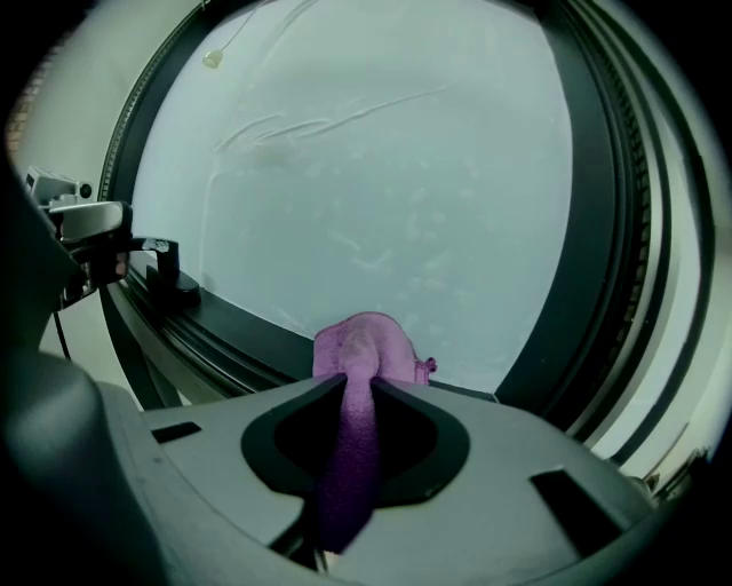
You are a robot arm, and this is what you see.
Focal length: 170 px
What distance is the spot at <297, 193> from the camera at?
13.6 centimeters

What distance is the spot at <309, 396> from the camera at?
7.5 centimeters

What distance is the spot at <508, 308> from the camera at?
13.1 centimeters

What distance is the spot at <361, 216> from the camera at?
13.4 centimeters

